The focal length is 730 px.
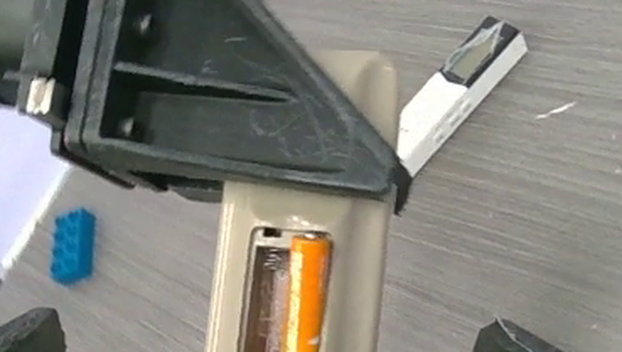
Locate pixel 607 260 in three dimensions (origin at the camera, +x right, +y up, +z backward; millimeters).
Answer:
(167, -48, -414)

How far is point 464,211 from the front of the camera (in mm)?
476

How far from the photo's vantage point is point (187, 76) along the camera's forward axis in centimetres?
19.9

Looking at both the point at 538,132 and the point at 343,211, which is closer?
the point at 343,211

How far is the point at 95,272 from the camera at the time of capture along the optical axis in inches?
24.63

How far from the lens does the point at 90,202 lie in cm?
67.6

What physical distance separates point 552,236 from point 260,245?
28.5cm

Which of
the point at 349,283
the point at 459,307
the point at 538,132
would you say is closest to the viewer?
the point at 349,283

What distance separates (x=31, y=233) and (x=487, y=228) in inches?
17.84

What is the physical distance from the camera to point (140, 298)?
0.582m

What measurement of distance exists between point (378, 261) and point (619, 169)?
11.41 inches

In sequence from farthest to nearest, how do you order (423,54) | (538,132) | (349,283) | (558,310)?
(423,54) > (538,132) > (558,310) > (349,283)

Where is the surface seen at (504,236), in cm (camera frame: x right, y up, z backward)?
(11.9, -3.8, -45.3)

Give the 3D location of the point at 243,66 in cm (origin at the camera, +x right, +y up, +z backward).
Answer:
(-1.9, 3.0, -20.4)

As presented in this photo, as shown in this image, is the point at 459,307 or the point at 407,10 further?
the point at 407,10

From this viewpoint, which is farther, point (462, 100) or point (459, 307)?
point (462, 100)

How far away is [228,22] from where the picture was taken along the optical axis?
0.681 feet

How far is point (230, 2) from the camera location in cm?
20.9

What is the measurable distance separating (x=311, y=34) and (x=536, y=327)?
1.073ft

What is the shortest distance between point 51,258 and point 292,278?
0.528 metres

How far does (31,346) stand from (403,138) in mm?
390

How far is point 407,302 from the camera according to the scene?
463 mm

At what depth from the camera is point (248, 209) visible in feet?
0.667
